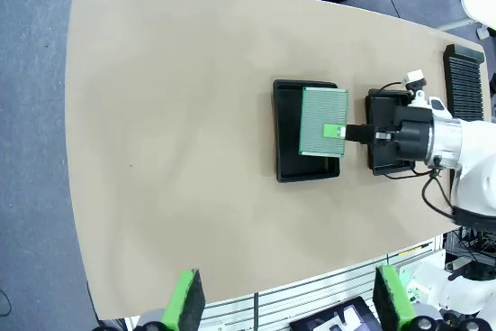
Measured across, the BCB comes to 3 in.
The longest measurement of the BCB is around 5 in.
